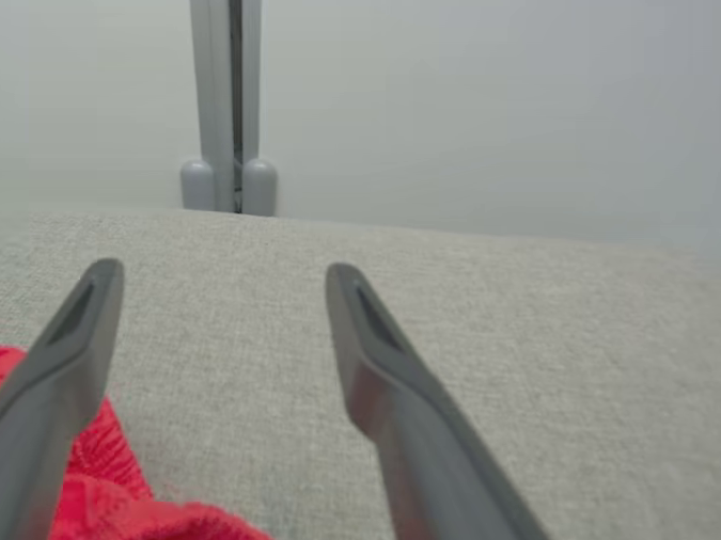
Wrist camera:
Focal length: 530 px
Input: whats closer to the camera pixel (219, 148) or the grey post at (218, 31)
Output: The grey post at (218, 31)
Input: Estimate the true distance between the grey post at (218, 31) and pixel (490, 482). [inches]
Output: 20.0 in
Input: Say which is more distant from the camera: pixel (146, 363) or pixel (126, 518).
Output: Pixel (146, 363)
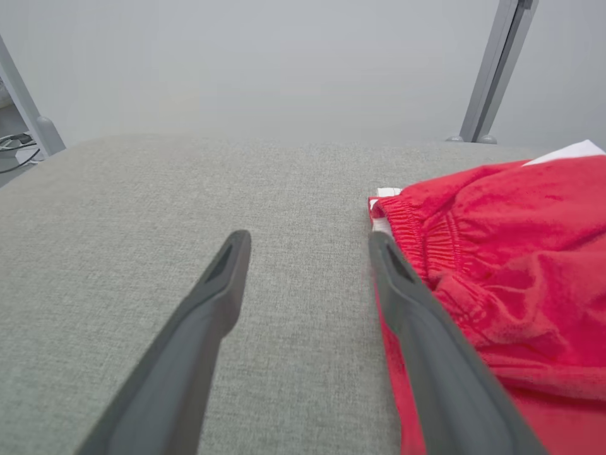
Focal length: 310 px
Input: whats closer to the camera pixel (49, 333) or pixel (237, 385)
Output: Pixel (237, 385)
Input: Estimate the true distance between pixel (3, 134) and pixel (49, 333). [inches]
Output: 62.6 in
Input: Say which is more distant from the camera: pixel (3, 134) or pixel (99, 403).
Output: Pixel (3, 134)
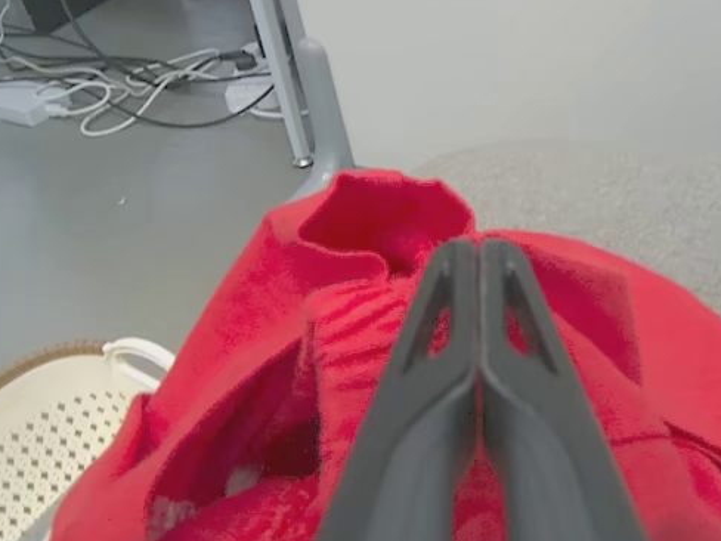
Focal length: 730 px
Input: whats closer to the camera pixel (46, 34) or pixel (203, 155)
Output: Pixel (203, 155)
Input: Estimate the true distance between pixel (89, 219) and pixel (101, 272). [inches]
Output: 5.8 in
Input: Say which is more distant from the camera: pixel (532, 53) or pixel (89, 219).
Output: Pixel (89, 219)
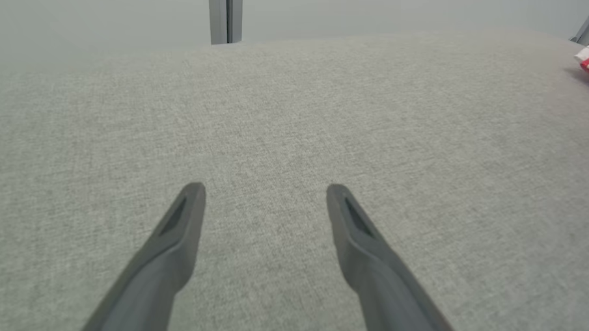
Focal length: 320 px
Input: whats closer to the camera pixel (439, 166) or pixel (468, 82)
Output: Pixel (439, 166)
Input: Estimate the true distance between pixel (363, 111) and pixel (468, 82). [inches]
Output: 4.6 in
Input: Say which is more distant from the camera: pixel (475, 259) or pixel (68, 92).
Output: Pixel (68, 92)
